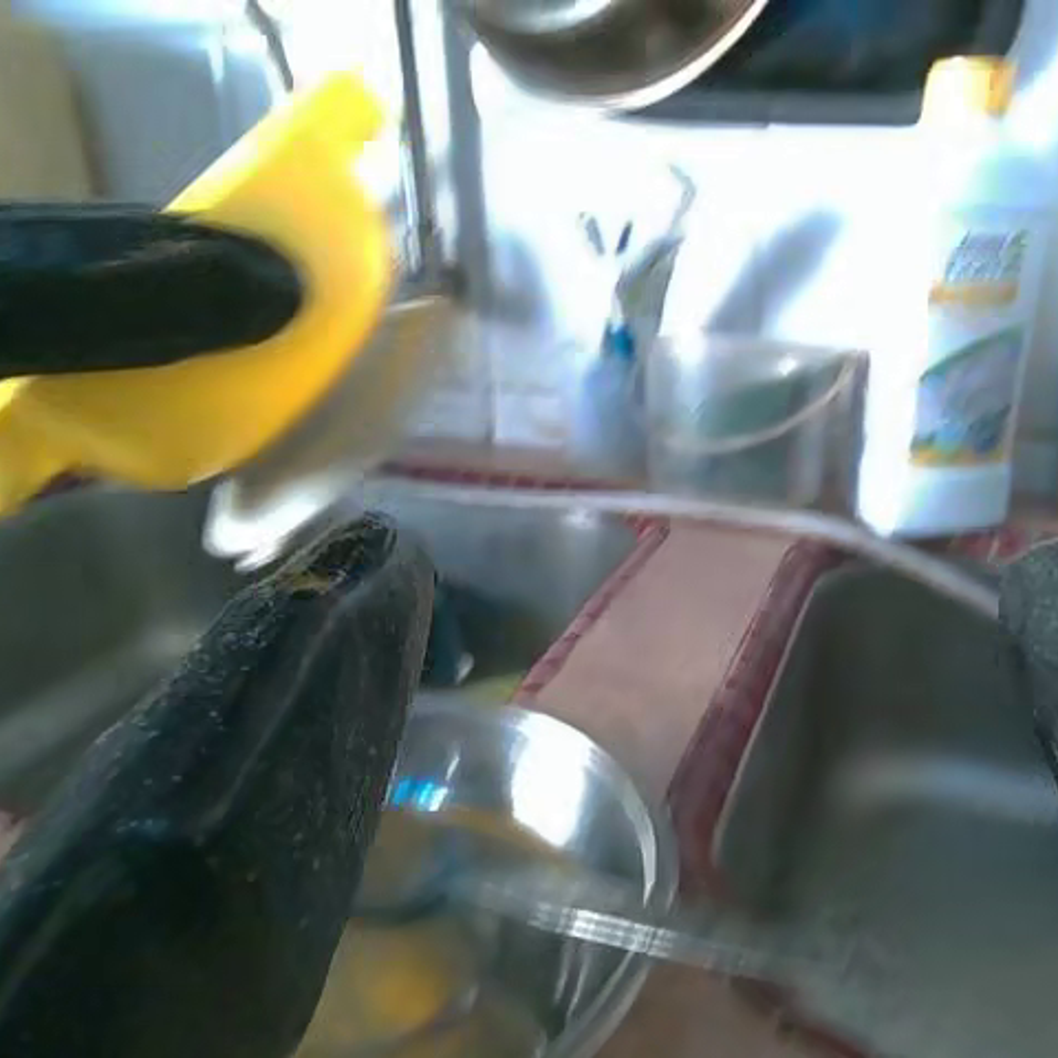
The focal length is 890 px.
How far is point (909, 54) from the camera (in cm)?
44.2
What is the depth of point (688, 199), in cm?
46.9
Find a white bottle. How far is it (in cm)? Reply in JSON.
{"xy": [942, 406], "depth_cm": 44.1}
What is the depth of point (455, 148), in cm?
58.3
